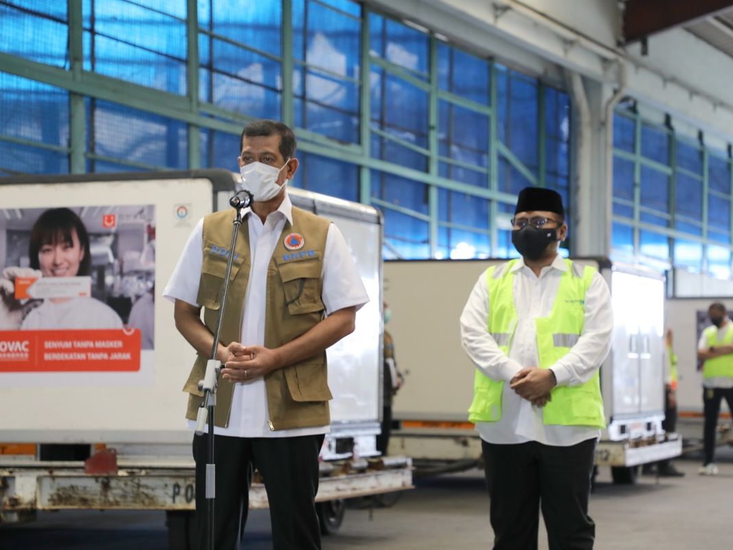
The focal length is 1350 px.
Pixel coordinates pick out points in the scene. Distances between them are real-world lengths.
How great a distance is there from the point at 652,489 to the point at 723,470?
10.9 ft

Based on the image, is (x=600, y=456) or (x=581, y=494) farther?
(x=600, y=456)

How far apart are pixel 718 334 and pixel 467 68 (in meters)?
9.70

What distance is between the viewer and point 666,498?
14123 millimetres

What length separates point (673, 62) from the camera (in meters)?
29.7

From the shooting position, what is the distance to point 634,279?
49.1ft

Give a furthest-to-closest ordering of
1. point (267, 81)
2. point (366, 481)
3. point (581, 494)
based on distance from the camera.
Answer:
point (267, 81)
point (366, 481)
point (581, 494)

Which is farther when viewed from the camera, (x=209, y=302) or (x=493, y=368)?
(x=493, y=368)

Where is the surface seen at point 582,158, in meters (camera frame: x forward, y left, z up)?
(27.78, -4.44, 2.39)

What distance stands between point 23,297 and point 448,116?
16693 mm

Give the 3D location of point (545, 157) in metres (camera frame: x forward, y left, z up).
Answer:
(27.64, -3.65, 2.39)

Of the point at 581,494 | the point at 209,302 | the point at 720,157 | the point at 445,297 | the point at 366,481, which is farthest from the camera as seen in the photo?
the point at 720,157

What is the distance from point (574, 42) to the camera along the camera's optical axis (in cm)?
2500

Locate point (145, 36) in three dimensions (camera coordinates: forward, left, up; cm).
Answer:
(1663, 271, 292)

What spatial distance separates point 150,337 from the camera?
850cm

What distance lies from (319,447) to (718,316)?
13.2 metres

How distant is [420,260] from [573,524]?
8.44m

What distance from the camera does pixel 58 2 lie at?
15.2 metres

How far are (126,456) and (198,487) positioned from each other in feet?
13.7

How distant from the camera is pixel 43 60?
1494 cm

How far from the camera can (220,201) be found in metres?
8.36

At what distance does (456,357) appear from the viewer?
13952 mm
